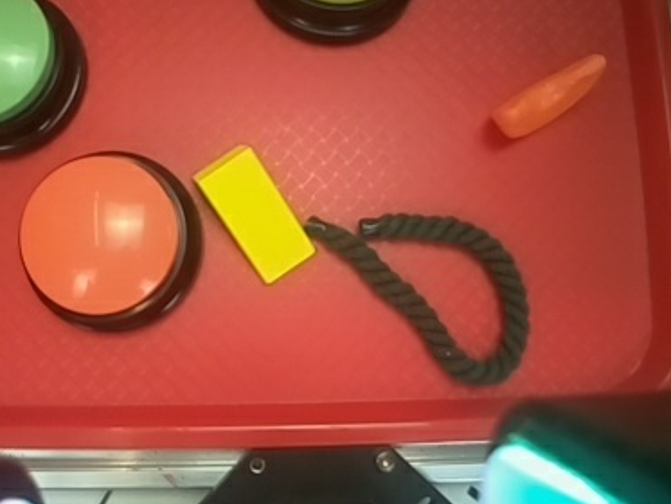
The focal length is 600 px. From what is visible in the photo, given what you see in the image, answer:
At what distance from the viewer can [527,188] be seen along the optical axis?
12.43 inches

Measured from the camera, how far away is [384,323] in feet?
0.969

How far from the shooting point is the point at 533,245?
31.2 centimetres

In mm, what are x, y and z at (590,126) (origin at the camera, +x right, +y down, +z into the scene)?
(135, -66, 325)

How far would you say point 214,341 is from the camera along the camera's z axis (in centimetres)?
28.3

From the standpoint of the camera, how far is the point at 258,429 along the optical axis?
0.268m

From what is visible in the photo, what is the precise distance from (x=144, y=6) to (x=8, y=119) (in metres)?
0.092

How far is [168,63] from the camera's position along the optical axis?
0.970ft

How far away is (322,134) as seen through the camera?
303 mm

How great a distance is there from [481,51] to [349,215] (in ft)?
0.372

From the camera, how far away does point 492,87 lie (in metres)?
0.320

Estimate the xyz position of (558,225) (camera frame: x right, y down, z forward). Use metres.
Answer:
(0.115, -0.013, 0.316)

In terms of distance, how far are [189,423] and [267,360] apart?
4.7 cm

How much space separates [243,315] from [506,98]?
0.177 metres

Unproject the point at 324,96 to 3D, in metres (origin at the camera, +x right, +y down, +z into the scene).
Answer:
(-0.005, -0.079, 0.305)

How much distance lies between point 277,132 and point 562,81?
0.461 ft

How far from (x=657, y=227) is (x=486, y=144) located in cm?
9.9

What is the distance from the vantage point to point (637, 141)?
0.327 m
